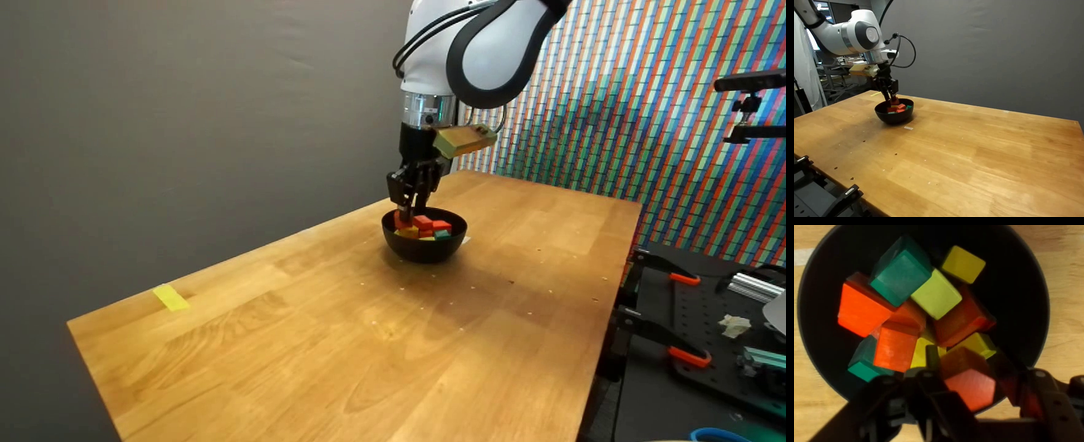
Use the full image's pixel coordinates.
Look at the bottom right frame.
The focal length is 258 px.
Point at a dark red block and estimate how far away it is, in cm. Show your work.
Position in the image: (960, 318)
Opposite edges: (936, 341), (979, 304)
Size in the image = √((979 − 936)² + (341 − 304)²) = 57 px
Real size ≈ 4.5 cm
Depth = focal length × real size ÷ size in the image = 258 × 4.5 ÷ 57 = 20.4 cm
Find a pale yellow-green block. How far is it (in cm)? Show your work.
Position in the image: (937, 296)
Opposite edges: (923, 309), (949, 282)
Size in the image = √((949 − 923)² + (309 − 282)²) = 37 px
Real size ≈ 2.9 cm
Depth = focal length × real size ÷ size in the image = 258 × 2.9 ÷ 37 = 20.2 cm
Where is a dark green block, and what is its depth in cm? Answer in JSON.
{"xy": [865, 368], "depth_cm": 20.6}
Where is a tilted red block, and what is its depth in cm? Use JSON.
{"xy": [971, 386], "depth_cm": 15.8}
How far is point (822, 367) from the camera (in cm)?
19.4
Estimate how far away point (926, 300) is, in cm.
20.0
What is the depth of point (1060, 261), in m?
0.218
